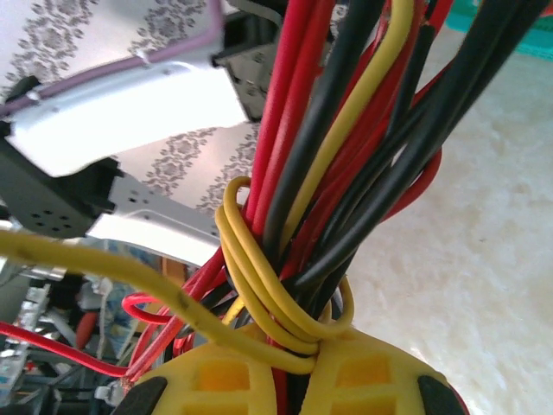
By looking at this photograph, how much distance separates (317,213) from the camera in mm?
78

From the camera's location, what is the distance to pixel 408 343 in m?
0.40

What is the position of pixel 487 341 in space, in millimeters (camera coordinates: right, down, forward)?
(213, 131, 339)

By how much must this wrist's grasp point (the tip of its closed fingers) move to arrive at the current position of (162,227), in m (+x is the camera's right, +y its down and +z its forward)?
(-0.124, -0.017, 0.276)

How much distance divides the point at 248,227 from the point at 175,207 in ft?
1.11

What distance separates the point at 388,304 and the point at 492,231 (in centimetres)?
15.1

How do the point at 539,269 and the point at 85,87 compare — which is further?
the point at 539,269

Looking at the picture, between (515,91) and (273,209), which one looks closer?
(273,209)

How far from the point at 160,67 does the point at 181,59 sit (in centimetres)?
1.7

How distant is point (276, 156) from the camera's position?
0.07 m

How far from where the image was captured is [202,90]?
0.23 meters

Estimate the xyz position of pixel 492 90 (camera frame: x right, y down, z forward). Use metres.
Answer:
(0.281, -0.157, 0.437)

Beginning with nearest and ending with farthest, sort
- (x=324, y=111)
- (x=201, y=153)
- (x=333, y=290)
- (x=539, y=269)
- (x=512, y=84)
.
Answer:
(x=324, y=111)
(x=333, y=290)
(x=539, y=269)
(x=512, y=84)
(x=201, y=153)

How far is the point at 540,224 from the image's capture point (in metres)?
0.34

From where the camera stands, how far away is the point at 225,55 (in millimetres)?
219

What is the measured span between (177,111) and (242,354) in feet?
0.71

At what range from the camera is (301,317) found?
0.07 m

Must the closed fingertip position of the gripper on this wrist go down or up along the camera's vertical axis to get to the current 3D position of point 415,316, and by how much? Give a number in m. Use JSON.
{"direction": "down", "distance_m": 0.091}

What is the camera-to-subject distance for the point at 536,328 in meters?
0.31

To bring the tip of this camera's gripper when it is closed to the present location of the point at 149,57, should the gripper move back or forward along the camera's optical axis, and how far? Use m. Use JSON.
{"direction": "forward", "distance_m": 0.154}

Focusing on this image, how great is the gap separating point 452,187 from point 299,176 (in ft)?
1.40

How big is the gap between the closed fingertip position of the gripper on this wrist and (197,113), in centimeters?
19.9

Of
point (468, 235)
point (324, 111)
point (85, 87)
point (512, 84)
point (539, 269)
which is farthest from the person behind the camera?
point (512, 84)

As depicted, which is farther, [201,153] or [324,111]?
[201,153]

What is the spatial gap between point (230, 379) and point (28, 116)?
0.28 meters

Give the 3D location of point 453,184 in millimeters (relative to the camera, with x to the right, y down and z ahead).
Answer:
(226, -34, 433)

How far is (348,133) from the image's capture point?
0.07 m
